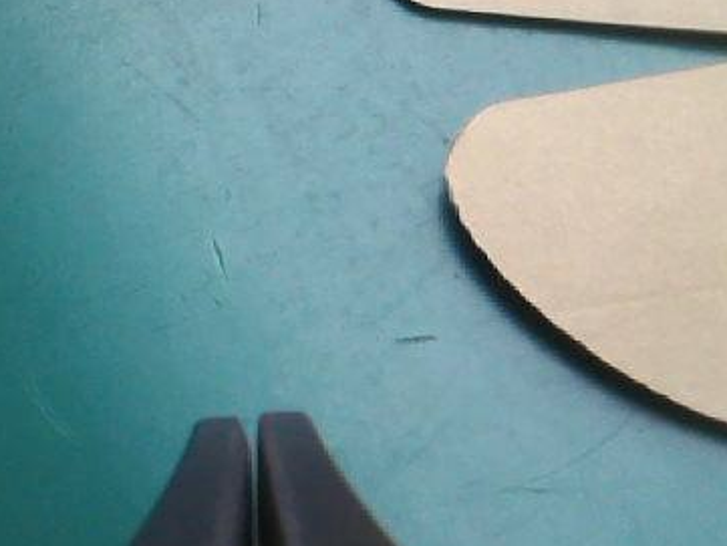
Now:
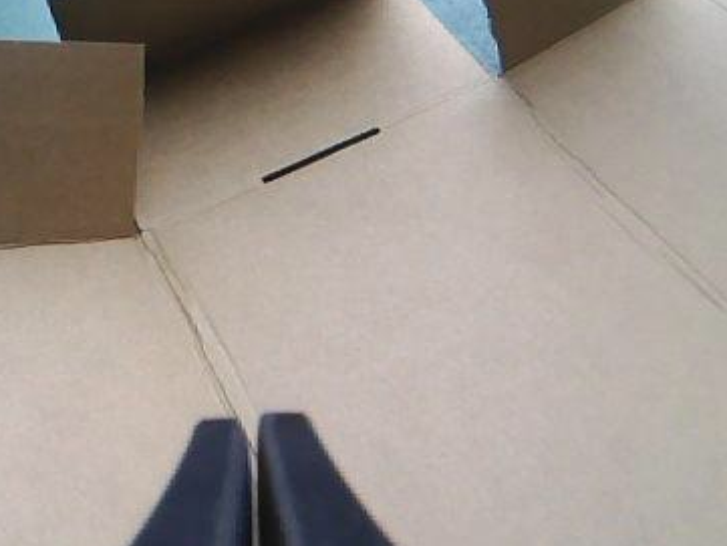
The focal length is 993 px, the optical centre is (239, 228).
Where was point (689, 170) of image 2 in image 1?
out of view
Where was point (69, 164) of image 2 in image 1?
out of view
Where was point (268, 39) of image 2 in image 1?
out of view
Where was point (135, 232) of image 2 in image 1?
out of view
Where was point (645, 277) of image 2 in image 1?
out of view
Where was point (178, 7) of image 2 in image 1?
out of view
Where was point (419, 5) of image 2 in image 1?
out of view
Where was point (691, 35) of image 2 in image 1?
out of view
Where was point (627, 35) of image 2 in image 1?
out of view
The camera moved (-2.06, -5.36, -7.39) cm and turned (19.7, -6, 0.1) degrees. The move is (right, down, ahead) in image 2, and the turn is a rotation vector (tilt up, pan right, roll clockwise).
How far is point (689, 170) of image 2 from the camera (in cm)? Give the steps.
Match in image 1: out of view, so can't triangulate
Depth ≈ 40.7 cm
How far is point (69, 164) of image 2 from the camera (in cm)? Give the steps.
Match in image 1: out of view, so can't triangulate
Depth ≈ 42.1 cm
